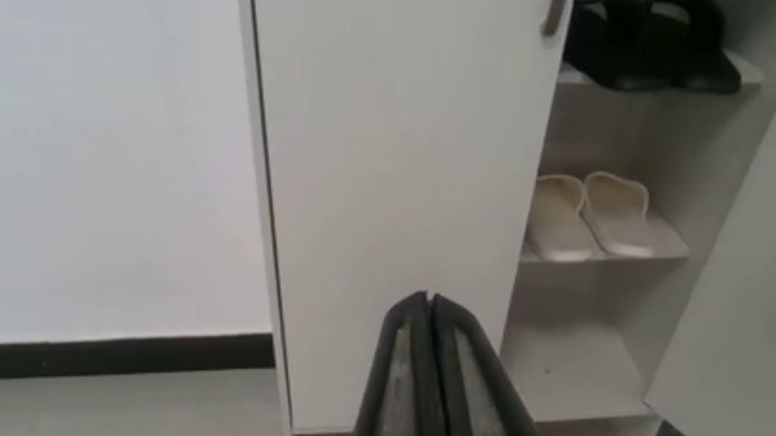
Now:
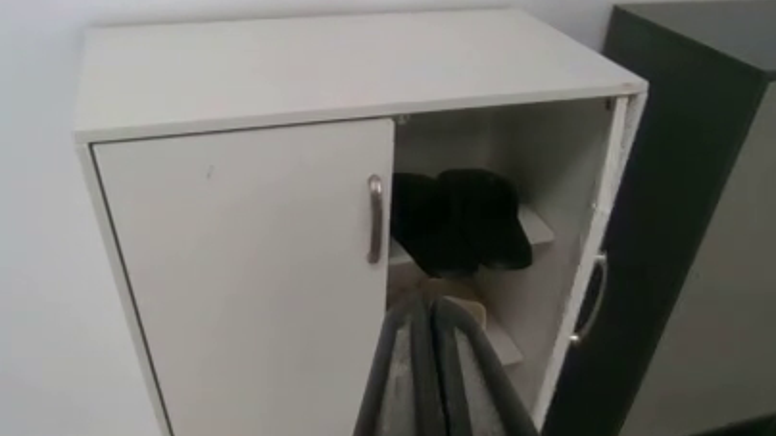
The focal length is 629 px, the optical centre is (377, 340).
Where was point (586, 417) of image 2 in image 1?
hidden
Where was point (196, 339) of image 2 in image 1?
[328, 101]
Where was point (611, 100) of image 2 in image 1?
out of view
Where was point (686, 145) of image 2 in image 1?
out of view
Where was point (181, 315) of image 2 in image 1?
[315, 60]
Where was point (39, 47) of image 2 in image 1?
out of view
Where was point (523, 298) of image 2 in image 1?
[705, 174]
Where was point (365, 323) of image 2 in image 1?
[528, 123]
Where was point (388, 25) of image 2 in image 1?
out of view
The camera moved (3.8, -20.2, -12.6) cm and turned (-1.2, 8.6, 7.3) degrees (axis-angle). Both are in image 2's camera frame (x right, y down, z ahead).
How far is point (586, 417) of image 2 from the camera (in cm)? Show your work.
Match in image 1: hidden, so can't triangulate
Estimated depth: about 112.8 cm
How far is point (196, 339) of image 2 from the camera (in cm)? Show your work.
Match in image 1: (328, 101)
Lens distortion: small
With the camera's turn undone = (328, 101) rotated by (1.2, -8.6, -7.3) degrees = (198, 94)
Parallax in y = 94 - 339 = -245 px
Pixels from centre = 94 - 340 = -246 px
Depth = (focal length * move down - pixels from centre * move ahead) / parallax = (629 * (-20.2) - (-246) * (-12.6)) / (-245) = (-12705.8 - 3099.6) / (-245) = -15805.4 / (-245) = 64.5 cm
